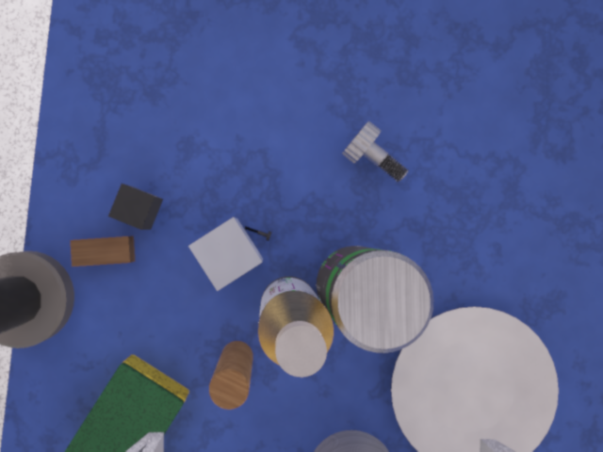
Operator: whats closer to the camera the cylinder at pixel <232, 376> or the bottle at pixel <297, 334>
Robot: the bottle
Operator: What's the straight distance from the can at pixel <375, 297> over to the bottle at pixel <297, 334>? I need it in centimeters.
Robot: around 8.2 cm
Operator: Distance of the block at pixel <226, 253> from the lens? I need it in centimeters.
Robot: around 36.8 cm
Operator: Which of these is closer to the viewer: the can at pixel <375, 297> or the bolt at pixel <260, 233>?
Robot: the can
Operator: What's the 3D distance the cylinder at pixel <232, 376> to the block at pixel <226, 253>? I need it in centimeters.
Robot: around 10.1 cm
Operator: How far apart are the spot at pixel <521, 316> and the bolt at pixel <260, 233> in real space, point to point? I need it in centimeters.
Robot: around 26.6 cm
